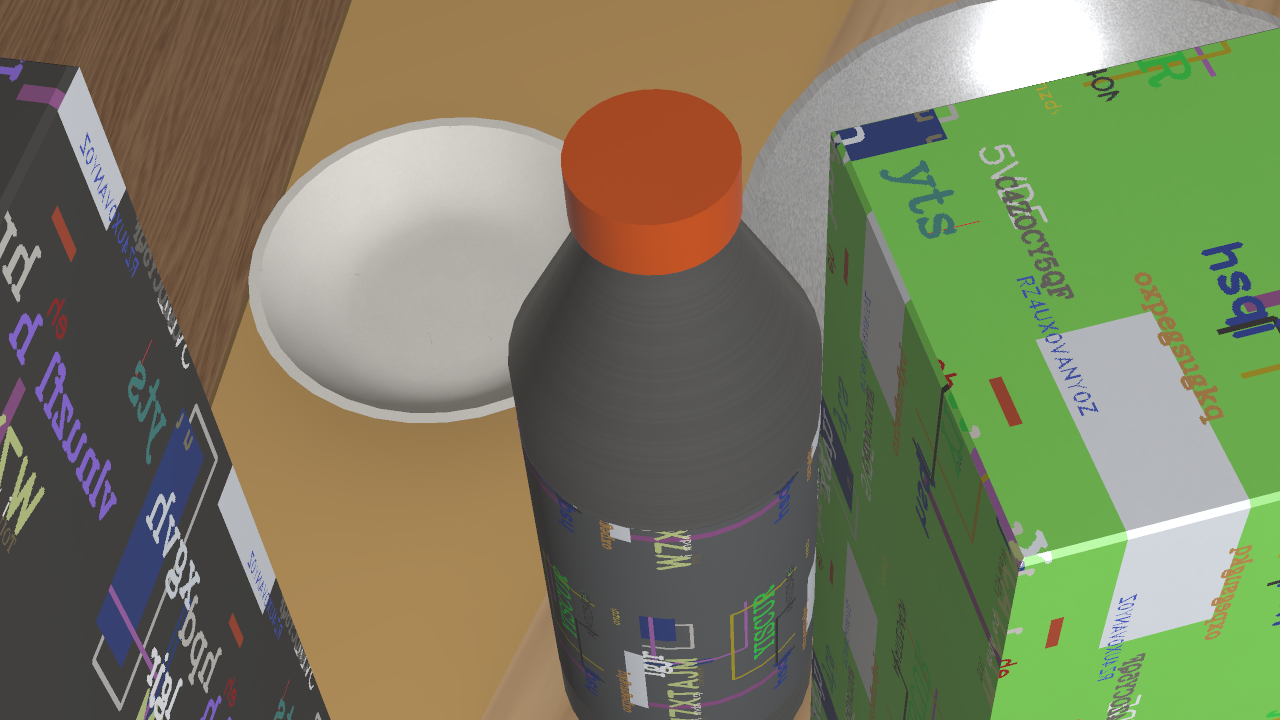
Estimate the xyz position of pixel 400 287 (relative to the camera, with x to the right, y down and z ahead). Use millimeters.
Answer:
(-64, -19, 552)

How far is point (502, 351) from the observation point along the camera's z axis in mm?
538

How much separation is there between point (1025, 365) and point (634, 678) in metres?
0.185

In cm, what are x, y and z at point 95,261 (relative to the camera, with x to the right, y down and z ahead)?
(-6.0, -1.1, 22.6)

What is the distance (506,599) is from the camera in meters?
0.499

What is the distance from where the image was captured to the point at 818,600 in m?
0.398

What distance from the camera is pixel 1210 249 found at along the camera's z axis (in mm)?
277

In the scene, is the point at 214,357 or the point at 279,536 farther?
the point at 214,357

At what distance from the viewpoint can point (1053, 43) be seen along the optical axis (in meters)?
0.553

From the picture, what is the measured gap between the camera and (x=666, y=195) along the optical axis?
1.103ft

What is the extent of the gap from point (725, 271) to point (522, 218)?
0.216 meters

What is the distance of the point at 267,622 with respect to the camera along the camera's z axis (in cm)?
30.1

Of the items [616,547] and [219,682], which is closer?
[219,682]

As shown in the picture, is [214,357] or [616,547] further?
[214,357]

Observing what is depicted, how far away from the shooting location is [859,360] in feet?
1.020

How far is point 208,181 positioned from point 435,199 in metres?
0.921
